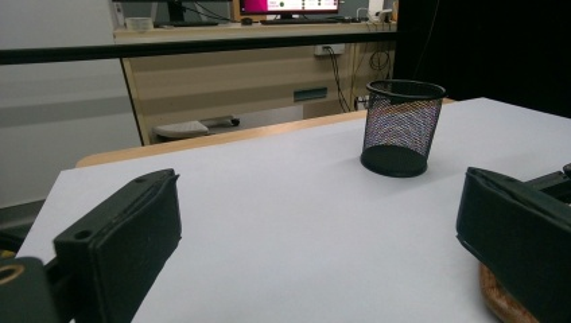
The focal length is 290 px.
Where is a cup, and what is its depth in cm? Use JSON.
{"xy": [401, 127], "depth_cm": 32.2}
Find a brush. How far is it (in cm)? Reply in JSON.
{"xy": [494, 303], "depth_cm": 18.0}
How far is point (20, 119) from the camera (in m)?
1.110
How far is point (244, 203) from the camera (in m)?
0.302
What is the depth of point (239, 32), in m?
1.322
